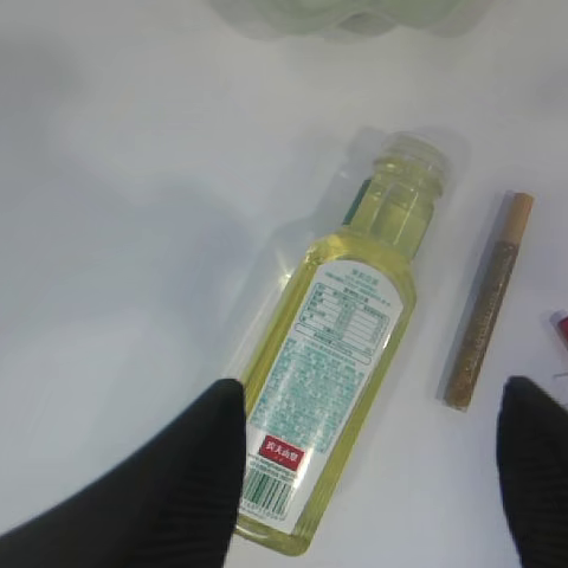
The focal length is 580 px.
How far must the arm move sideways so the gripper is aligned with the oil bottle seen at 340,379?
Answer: It's 13 mm left.
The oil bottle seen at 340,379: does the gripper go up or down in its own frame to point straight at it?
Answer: Shift down.
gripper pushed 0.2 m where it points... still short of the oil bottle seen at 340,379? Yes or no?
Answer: No.
